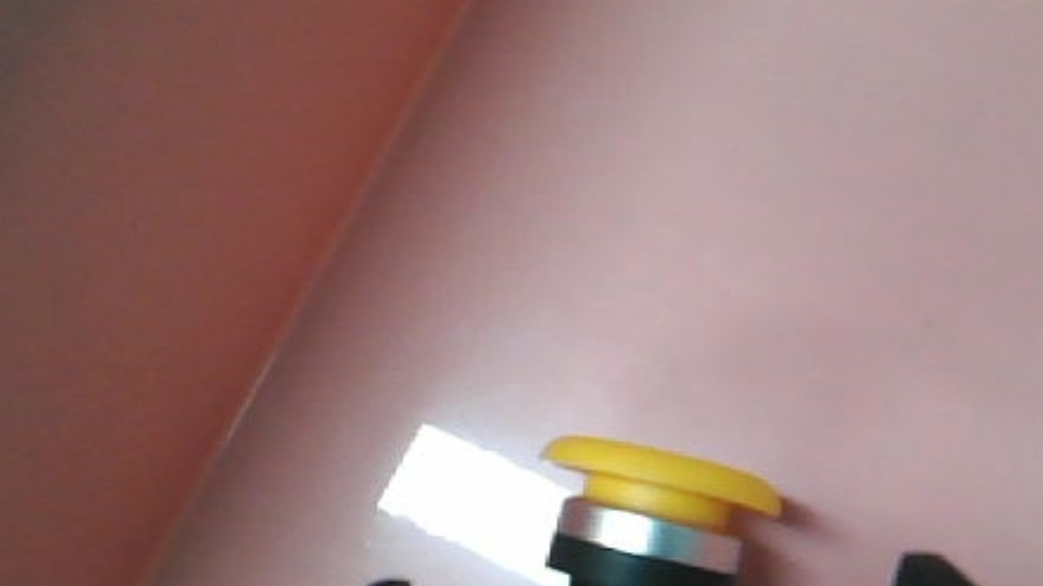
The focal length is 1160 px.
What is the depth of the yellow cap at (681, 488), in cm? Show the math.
Physical size ≈ 3.7 cm
Edges: (543, 455), (778, 512)
Size in the image = √((778 − 543)² + (512 − 455)²) = 242 px
Distance = focal length × physical size ÷ size in the image = 1160 × 3.7 ÷ 242 = 17.7 cm
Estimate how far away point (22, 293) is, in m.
0.151
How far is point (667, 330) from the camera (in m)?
0.211
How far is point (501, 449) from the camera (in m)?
0.208
